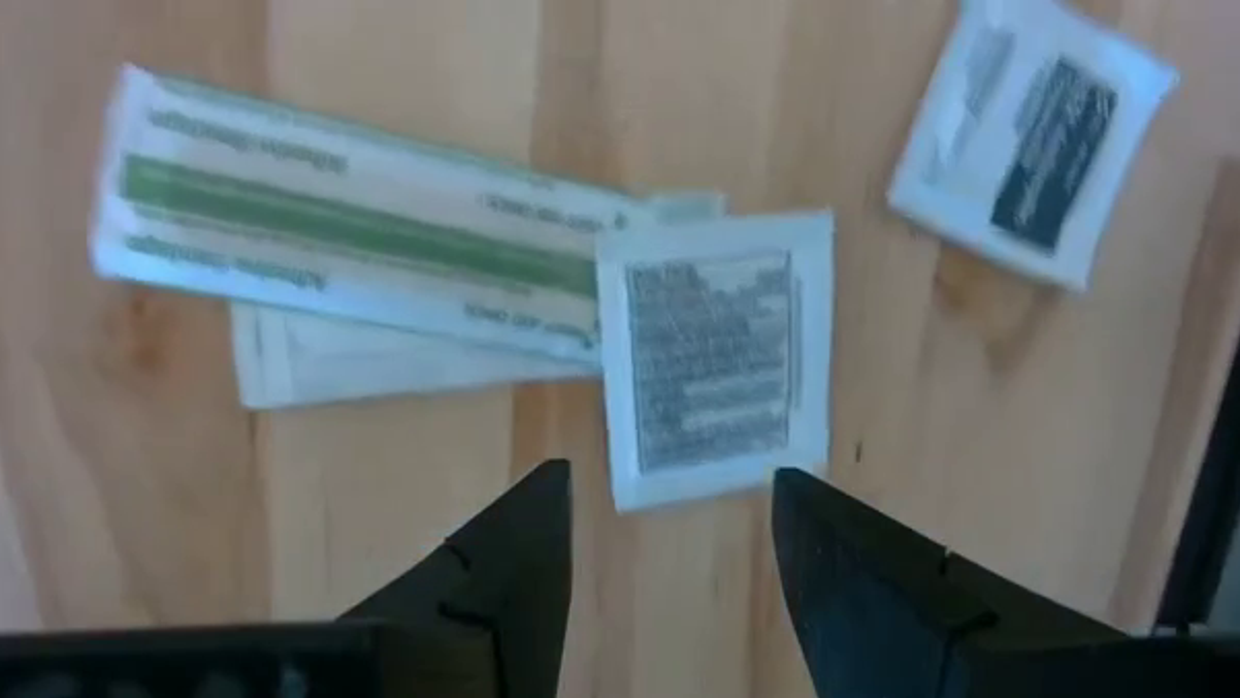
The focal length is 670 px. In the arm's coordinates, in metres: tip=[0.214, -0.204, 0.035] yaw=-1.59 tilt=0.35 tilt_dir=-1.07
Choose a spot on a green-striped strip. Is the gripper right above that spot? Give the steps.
Green-striped strip: at (182, 188)
Where the gripper would land: (628, 447)
Gap right in the image: about -0.075 m
Gap up in the image: about 0.049 m
Image right, in the arm's axes = (cos(yaw), sin(yaw)) = (cos(-1.59), sin(-1.59)) = (-0.019, -1.000)
Image up, in the arm's axes = (-sin(yaw), cos(yaw)) = (1.000, -0.019)
Move = gap right * image right + gap up * image up = -0.075 * (-0.019, -1.000) + 0.049 * (1.000, -0.019) = (0.050, 0.074) m
Goal = tip + move = (0.214, -0.204) + (0.050, 0.074) = (0.264, -0.130) m
Distance to move = sqrt(0.050^2 + 0.074^2) = 0.089 m
Lined up (within 0.02 m)? 0.089 >= 0.02, so no
